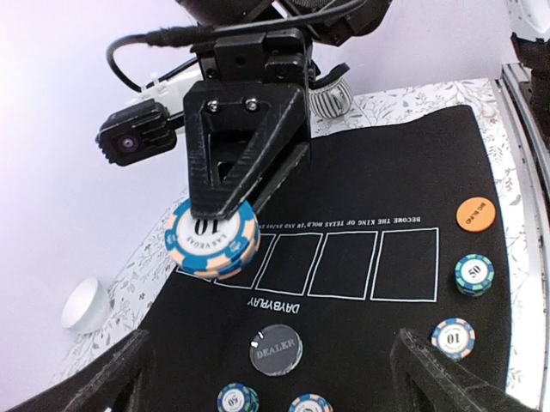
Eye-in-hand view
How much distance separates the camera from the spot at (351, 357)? Looking through the camera, the spot at (351, 357) is about 252 mm away.
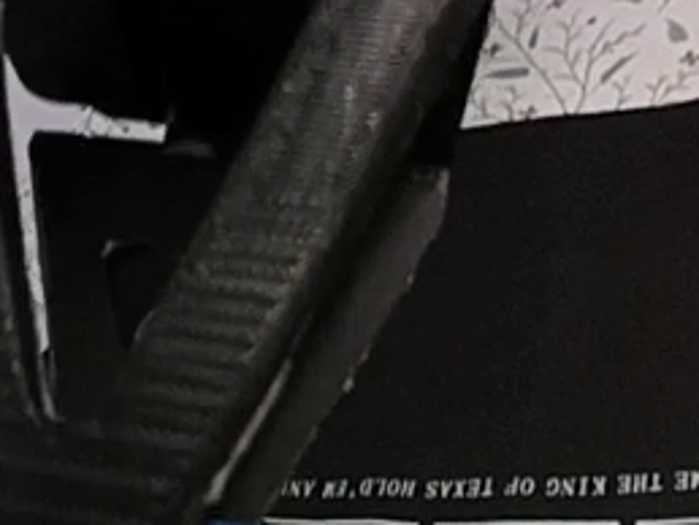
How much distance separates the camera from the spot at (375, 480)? Looking through the camera, the spot at (375, 480) is about 369 mm away.
